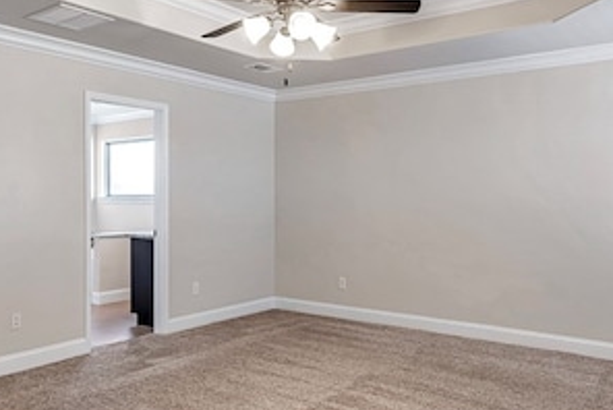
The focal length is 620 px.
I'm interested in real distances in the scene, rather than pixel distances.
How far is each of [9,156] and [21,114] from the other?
12.8 inches

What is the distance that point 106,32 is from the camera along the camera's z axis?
431cm

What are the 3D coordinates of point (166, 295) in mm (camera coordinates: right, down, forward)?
(-1307, 831, 5634)

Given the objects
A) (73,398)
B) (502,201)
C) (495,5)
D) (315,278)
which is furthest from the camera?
(315,278)

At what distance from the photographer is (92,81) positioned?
4.88 meters

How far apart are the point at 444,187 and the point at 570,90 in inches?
52.2

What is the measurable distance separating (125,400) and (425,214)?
3.27 meters

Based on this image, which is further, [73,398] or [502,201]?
[502,201]

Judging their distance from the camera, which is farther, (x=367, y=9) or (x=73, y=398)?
(x=73, y=398)

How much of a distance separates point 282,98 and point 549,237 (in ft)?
10.1

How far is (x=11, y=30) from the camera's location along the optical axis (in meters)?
4.20

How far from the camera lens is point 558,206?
528 cm

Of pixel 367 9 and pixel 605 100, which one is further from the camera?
pixel 605 100

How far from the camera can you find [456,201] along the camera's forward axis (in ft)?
18.9

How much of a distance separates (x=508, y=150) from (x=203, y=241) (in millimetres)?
2932

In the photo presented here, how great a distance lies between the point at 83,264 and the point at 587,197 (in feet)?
13.4

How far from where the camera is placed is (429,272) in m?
5.90

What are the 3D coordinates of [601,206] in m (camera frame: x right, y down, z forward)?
(2.31, 0.00, 5.09)

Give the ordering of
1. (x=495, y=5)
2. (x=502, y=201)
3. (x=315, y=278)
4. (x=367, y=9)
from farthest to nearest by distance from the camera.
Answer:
1. (x=315, y=278)
2. (x=502, y=201)
3. (x=495, y=5)
4. (x=367, y=9)

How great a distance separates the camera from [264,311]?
670 cm

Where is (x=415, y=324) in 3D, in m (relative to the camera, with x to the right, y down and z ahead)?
(1.01, 1.12, 5.98)

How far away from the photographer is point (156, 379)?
4270 mm

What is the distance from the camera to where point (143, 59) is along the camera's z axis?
5187mm
